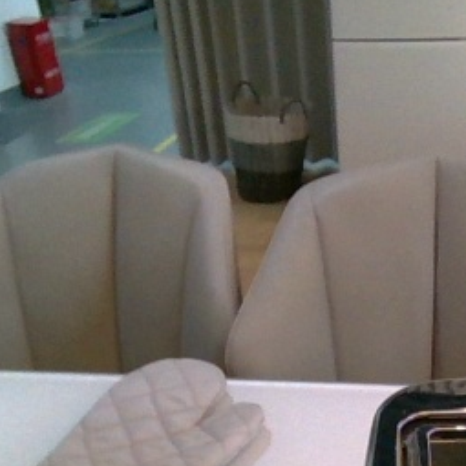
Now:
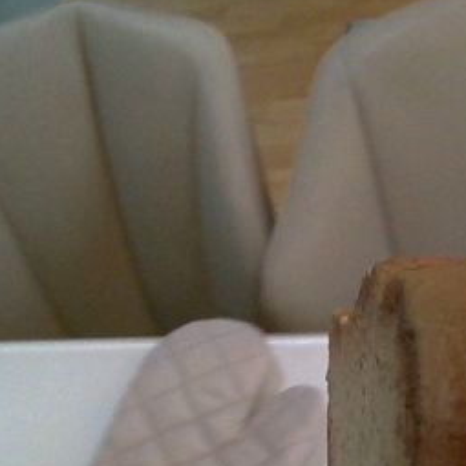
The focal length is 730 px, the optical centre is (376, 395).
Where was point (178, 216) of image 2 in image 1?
[163, 307]
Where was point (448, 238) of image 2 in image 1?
[379, 336]
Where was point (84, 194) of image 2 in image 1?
[89, 287]
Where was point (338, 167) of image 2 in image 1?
[297, 265]
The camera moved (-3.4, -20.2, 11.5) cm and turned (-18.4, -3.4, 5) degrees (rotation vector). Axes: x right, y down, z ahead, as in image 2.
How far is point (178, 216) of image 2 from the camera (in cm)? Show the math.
In image 1: (163, 307)
Lens distortion: small
With the camera's turn undone = (163, 307) rotated by (18.4, 3.4, -5) degrees = (174, 74)
Shift in y = 74 - 216 = -142 px
Pixels from centre = 74 - 395 = -321 px
Depth = (focal length · move down - pixels from centre · move ahead) / shift = (730 · (-20.2) - (-321) · 11.5) / (-142) = (-14746 - (-3691.5)) / (-142) = -11054.5 / (-142) = 77.8 cm
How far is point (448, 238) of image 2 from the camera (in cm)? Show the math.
In image 1: (379, 336)
Lens distortion: small
With the camera's turn undone = (379, 336) rotated by (18.4, 3.4, -5) degrees = (408, 83)
Shift in y = 83 - 238 = -155 px
Pixels from centre = 83 - 395 = -312 px
Depth = (focal length · move down - pixels from centre · move ahead) / shift = (730 · (-20.2) - (-312) · 11.5) / (-155) = (-14746 - (-3588)) / (-155) = -11158 / (-155) = 72.0 cm
